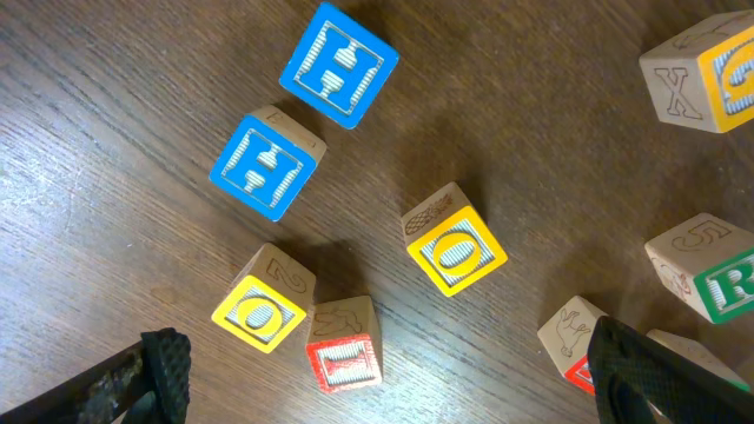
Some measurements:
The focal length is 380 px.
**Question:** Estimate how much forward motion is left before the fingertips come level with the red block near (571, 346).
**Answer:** 6 cm

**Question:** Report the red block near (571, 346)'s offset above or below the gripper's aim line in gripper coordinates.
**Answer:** down 6 cm

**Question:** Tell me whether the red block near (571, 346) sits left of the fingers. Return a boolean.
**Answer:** false

